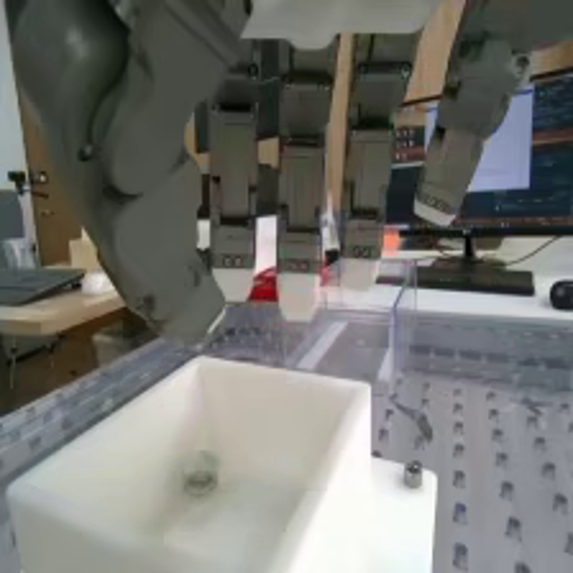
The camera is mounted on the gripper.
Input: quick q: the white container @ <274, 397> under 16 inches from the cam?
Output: Yep.
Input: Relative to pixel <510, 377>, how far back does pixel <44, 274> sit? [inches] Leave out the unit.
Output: 27.2
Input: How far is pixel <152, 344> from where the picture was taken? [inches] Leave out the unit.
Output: 17.4
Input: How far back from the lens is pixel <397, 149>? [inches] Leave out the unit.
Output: 44.0
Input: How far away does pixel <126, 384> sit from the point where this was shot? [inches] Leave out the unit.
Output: 13.5
